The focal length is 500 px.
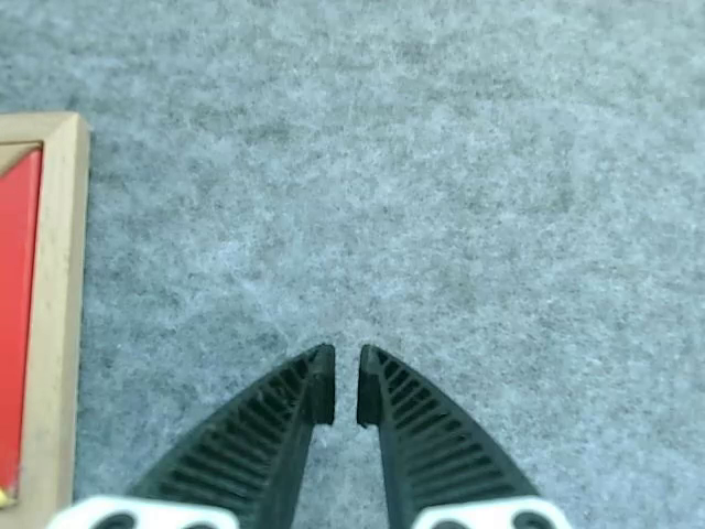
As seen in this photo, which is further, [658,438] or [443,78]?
[443,78]

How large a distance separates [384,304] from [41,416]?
0.096m

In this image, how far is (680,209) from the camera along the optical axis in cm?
16.5

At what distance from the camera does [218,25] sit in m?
0.172

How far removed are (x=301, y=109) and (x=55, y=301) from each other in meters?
0.093

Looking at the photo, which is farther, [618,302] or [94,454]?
[618,302]

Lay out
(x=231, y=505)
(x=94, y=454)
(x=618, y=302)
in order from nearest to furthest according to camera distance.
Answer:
(x=231, y=505) < (x=94, y=454) < (x=618, y=302)

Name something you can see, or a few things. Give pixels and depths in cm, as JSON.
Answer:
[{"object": "tray", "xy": [64, 330], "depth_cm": 13.5}]

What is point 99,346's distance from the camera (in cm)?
14.2

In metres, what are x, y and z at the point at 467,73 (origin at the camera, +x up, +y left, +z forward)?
(0.067, -0.035, 0.173)

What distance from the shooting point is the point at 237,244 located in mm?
151

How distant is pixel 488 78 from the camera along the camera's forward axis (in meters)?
0.173

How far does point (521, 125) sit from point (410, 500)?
0.133 m

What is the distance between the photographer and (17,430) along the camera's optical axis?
0.416ft

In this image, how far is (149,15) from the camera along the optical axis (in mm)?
172

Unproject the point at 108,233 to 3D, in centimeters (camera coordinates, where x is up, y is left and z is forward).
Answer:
(1.0, 7.8, 15.1)

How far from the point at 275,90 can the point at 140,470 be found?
0.122 metres

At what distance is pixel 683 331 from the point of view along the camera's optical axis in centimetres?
15.4
